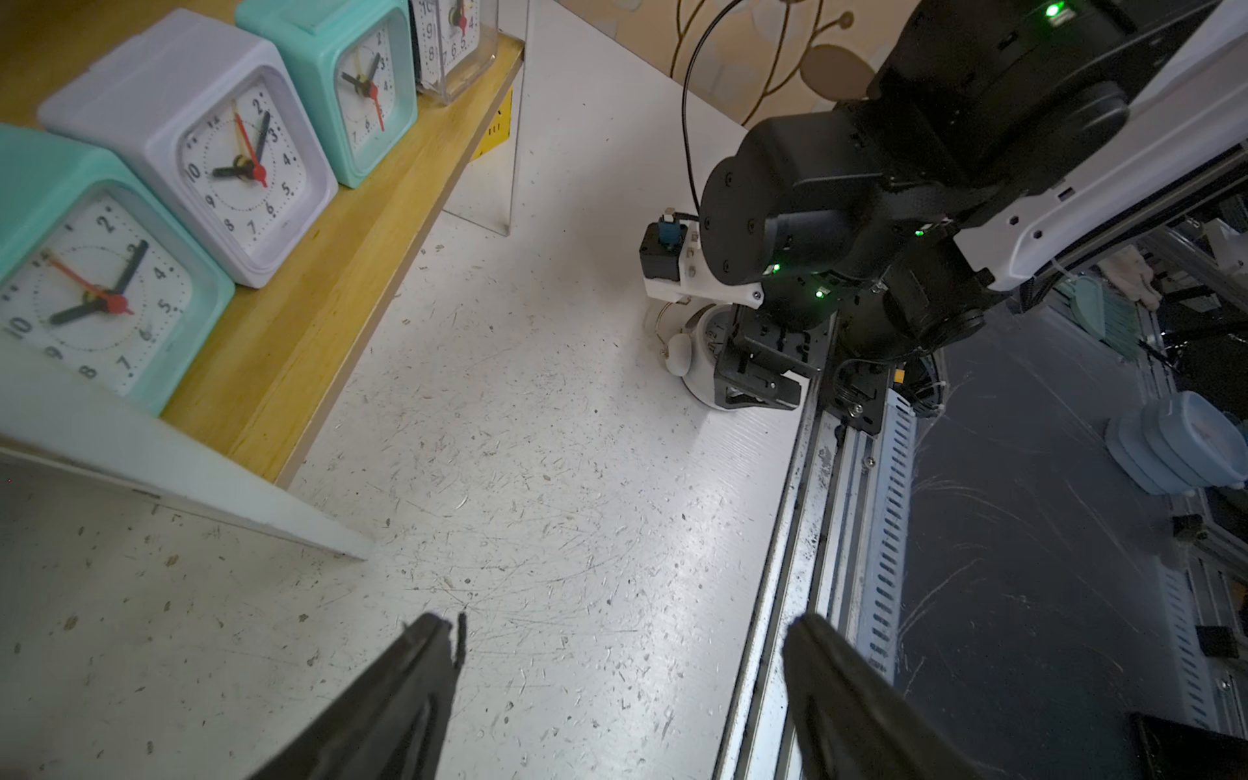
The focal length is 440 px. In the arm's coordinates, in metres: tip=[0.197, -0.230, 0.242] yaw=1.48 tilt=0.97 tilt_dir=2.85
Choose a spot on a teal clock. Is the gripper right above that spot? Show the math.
Teal clock: pixel (114, 294)
Going straight down, the gripper lands at: (527, 631)
Gap right in the image ≈ -0.146 m
Gap up in the image ≈ 0.085 m
Image right, in the arm's axes = (cos(yaw), sin(yaw)) = (cos(1.48), sin(1.48)) = (0.091, 0.996)
Image up, in the arm's axes = (-sin(yaw), cos(yaw)) = (-0.996, 0.091)
Move = gap right * image right + gap up * image up = -0.146 * (0.091, 0.996) + 0.085 * (-0.996, 0.091) = (-0.098, -0.138) m
New position = tip + move = (0.197, -0.230) + (-0.098, -0.138) = (0.099, -0.368) m
Distance to move = sqrt((-0.098)^2 + (-0.138)^2) = 0.169 m
Lined up (within 0.02 m)? 0.169 >= 0.02, so no
